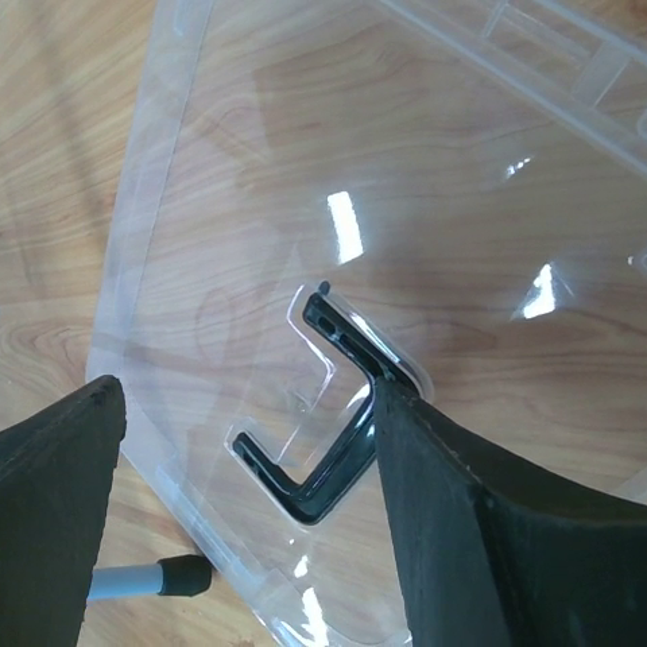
range to the lid at 413,151 from gripper tips: 3 inches
